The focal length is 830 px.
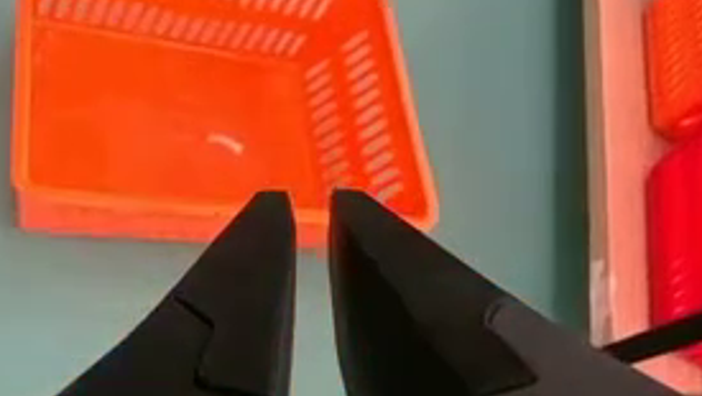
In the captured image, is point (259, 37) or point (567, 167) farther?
point (567, 167)

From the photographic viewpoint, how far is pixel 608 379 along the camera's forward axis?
0.06 meters

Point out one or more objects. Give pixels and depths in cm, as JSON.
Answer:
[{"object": "orange basket", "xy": [202, 113], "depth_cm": 33.2}]

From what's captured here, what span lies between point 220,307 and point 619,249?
326 mm

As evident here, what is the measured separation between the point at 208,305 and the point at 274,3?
10.53 inches

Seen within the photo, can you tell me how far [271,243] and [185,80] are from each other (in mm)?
258

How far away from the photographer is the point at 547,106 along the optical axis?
46.7cm

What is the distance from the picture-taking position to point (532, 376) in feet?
0.21

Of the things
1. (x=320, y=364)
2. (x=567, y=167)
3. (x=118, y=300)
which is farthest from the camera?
(x=567, y=167)

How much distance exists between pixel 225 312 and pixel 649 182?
1.182 feet

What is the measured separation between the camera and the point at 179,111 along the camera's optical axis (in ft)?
1.07

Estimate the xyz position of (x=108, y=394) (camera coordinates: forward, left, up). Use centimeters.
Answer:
(5.9, 1.7, -1.4)

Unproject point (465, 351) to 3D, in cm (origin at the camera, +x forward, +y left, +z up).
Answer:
(6.8, -0.9, -1.2)

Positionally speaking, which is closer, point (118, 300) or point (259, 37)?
point (118, 300)

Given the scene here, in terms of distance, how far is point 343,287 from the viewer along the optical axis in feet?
0.31

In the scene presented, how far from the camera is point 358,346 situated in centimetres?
9.0

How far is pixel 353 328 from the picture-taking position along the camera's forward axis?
0.09m

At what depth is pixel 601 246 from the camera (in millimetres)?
378
